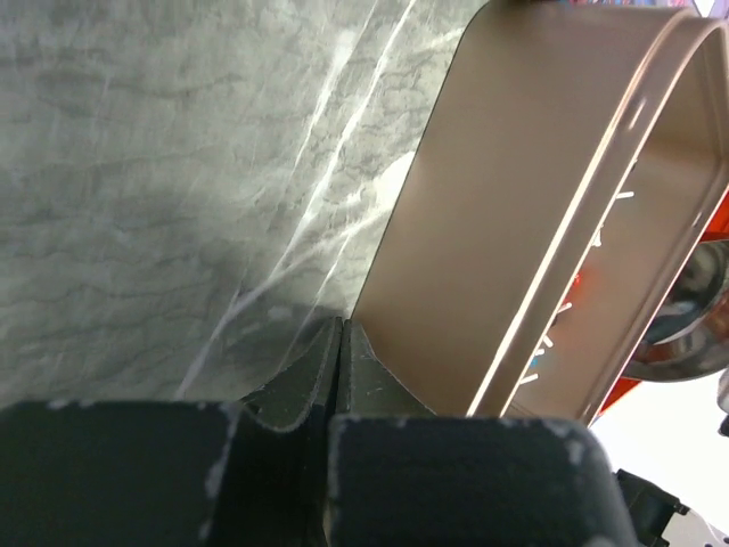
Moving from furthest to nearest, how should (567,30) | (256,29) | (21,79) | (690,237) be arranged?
1. (690,237)
2. (567,30)
3. (256,29)
4. (21,79)

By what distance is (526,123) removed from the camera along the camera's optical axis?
11.9 centimetres

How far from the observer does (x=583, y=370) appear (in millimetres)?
265

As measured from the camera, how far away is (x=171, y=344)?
0.11 m

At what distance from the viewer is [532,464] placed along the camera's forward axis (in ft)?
0.10

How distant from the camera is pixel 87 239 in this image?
8.7cm

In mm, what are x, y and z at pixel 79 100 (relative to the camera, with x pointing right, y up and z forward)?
(-49, 30, 76)

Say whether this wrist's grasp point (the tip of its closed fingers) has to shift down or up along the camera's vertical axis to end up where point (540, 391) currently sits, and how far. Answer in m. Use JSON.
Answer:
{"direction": "down", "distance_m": 0.053}

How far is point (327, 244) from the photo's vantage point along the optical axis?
0.436 feet

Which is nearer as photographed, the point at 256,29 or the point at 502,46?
the point at 256,29

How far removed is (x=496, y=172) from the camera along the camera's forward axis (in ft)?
0.41

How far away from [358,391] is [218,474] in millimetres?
55

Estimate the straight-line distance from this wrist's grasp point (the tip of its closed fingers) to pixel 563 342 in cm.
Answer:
18.1

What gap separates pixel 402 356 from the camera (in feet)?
0.45

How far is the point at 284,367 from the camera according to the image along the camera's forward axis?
5.66 inches

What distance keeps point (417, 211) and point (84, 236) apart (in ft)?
0.30

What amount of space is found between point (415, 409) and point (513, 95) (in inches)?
3.59

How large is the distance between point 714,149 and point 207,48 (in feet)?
0.77

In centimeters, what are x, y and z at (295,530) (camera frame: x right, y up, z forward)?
(-1.0, -3.7, 6.5)

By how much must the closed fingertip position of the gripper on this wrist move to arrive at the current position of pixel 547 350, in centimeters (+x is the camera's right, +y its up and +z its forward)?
(12.1, -2.9, 12.8)

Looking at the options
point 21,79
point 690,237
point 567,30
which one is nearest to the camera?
point 21,79

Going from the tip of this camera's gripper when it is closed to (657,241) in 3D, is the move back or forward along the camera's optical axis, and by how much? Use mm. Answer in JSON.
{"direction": "forward", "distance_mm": 101}

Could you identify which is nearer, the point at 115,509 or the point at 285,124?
the point at 115,509

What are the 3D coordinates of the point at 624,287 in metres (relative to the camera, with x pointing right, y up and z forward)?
(0.154, -0.007, 0.260)

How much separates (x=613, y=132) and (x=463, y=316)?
6.0 centimetres

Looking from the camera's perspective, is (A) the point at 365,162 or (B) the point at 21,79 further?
(A) the point at 365,162

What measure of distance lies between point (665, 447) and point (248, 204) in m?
0.90
